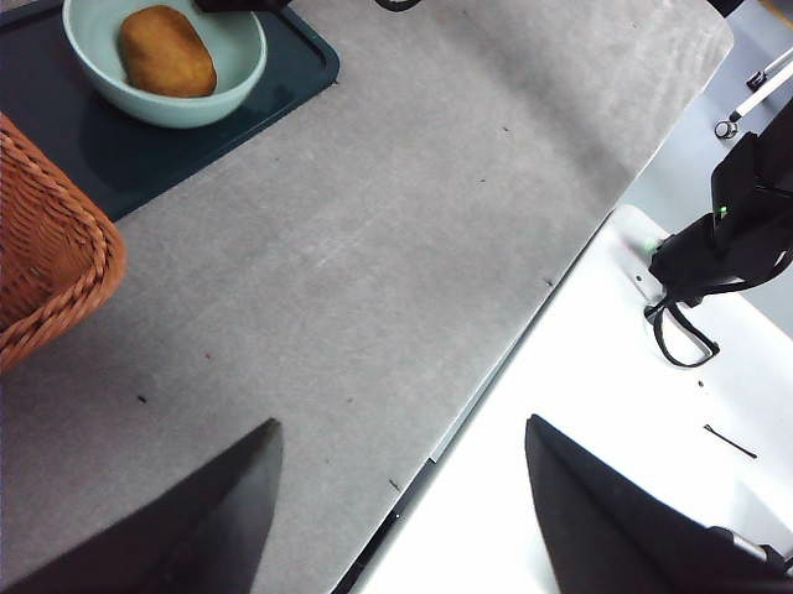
Query: Let me know the depth of the tray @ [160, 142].
Result: 15.4 in
Query: Quick check: fingertips to the bowl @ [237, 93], along the approach axis, how far?
Result: 11.2 in
Query: Give the straight-line distance between the yellowish fruit and the tool tip.
Result: 13.7 in
